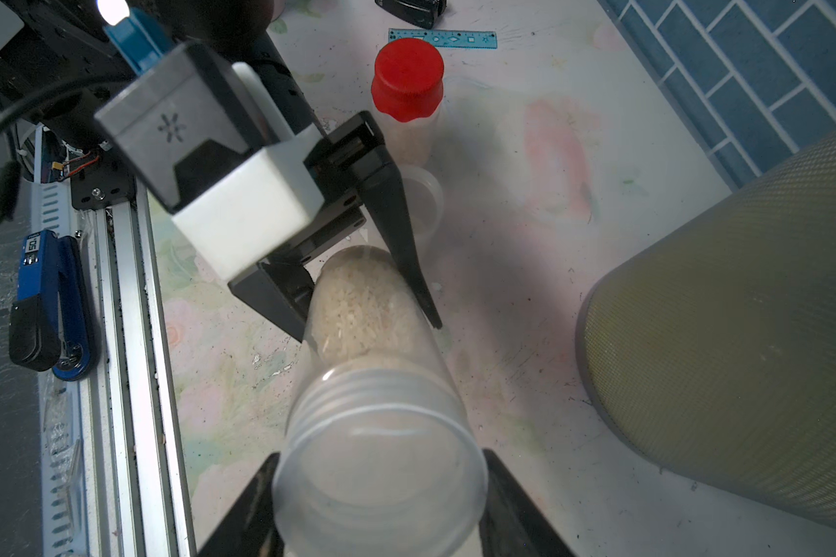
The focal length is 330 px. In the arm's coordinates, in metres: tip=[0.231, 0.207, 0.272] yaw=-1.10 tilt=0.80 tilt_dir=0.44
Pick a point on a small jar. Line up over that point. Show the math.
Small jar: pixel (408, 63)
Spot straight below the gripper: (364, 417)
Error right in the picture ≈ 0.036 m
Error up in the picture ≈ 0.298 m
Picture right, in the arm's axes = (cos(yaw), sin(yaw)) = (cos(-1.10), sin(-1.10)) = (0.454, -0.891)
Picture up, in the arm's axes = (-sin(yaw), cos(yaw)) = (0.891, 0.454)
Move = error right × picture right + error up × picture up = 0.036 × (0.454, -0.891) + 0.298 × (0.891, 0.454) = (0.282, 0.103) m
Target = tip + move = (0.231, 0.207) + (0.282, 0.103) = (0.513, 0.310) m
Length of the move = √(0.282² + 0.103²) = 0.300 m
Lined up before the move (within 0.02 m)? 0.300 ≥ 0.02, so no
